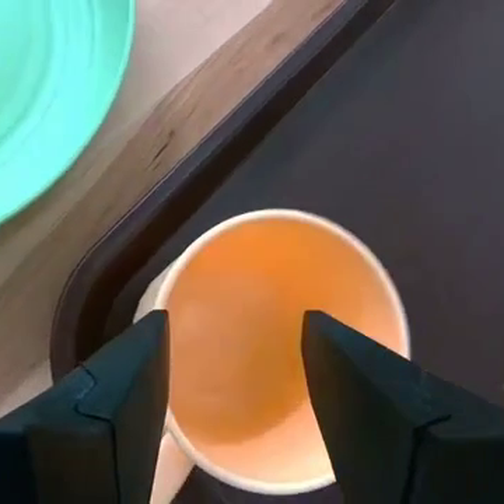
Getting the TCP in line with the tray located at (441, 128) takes 15 cm right and 3 cm up.
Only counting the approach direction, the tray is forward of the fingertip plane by 21 cm.
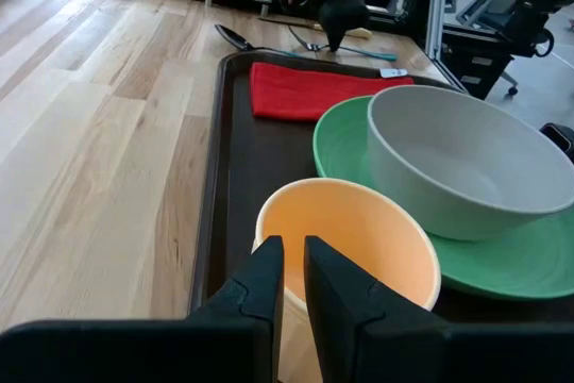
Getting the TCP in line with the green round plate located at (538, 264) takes 21 cm right and 9 cm down.
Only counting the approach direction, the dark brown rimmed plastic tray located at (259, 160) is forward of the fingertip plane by 23 cm.
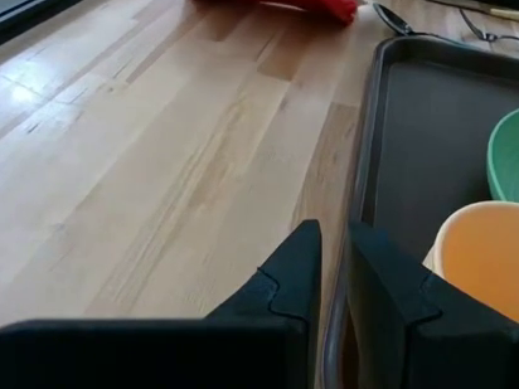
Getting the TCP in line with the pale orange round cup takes 9 cm right and 4 cm down.
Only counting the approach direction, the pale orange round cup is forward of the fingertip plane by 6 cm.
